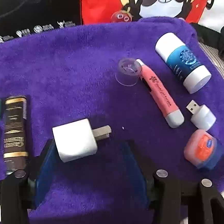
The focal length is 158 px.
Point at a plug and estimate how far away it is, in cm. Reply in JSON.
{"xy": [74, 143], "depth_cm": 10.7}
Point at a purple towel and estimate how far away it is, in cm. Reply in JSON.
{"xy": [67, 68], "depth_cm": 17.9}
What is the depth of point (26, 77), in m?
0.173
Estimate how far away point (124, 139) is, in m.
0.139
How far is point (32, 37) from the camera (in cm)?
16.6
